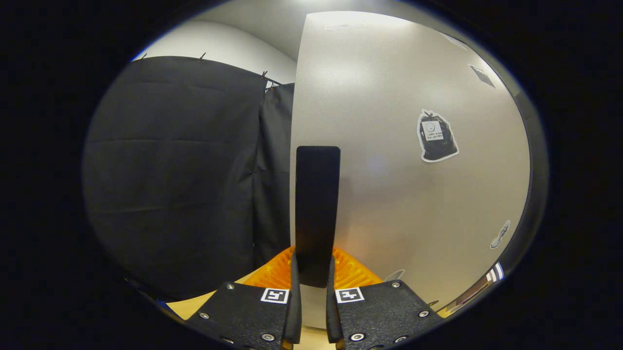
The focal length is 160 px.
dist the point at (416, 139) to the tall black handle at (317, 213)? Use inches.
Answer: 4.8 inches
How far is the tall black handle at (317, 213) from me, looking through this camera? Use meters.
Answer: 0.114 meters
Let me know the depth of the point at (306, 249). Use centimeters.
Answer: 11.8 centimeters
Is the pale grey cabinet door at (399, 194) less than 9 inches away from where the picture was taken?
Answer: Yes
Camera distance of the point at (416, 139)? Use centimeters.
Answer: 12.1 centimeters
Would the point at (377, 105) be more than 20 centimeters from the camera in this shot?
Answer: No
